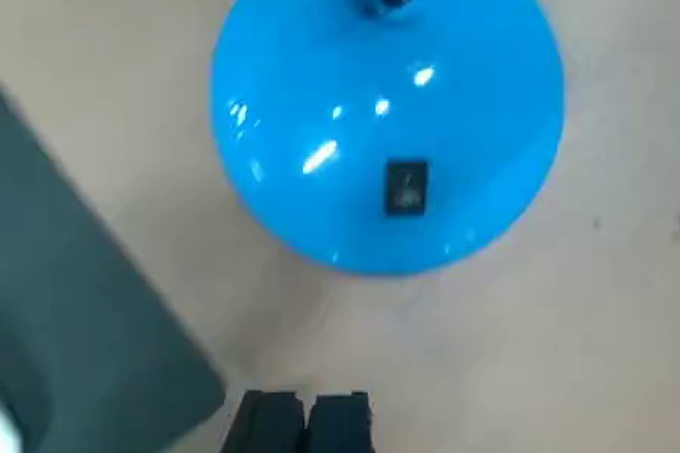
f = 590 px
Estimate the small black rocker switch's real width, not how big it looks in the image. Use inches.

0.5 in

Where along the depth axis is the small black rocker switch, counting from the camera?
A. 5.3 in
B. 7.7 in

B.

